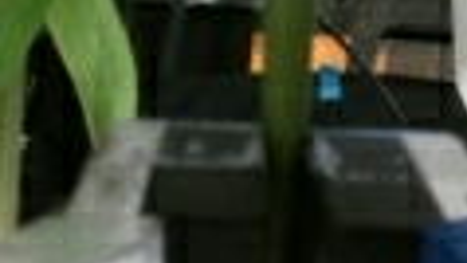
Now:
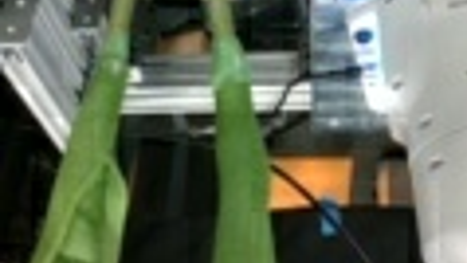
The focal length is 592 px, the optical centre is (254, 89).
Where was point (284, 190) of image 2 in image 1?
hidden
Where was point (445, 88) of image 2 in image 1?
out of view
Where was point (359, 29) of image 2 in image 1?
out of view
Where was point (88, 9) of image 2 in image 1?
out of view
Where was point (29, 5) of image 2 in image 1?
out of view
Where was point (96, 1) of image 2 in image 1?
out of view
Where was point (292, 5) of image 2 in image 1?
out of view
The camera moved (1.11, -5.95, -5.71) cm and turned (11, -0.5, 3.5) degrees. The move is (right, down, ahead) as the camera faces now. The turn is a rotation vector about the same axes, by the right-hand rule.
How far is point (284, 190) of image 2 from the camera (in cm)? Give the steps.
Match in image 1: hidden, so can't triangulate
Depth by eye ≈ 233.1 cm
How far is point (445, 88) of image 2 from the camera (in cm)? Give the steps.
Match in image 1: out of view, so can't triangulate
Depth by eye ≈ 42.8 cm
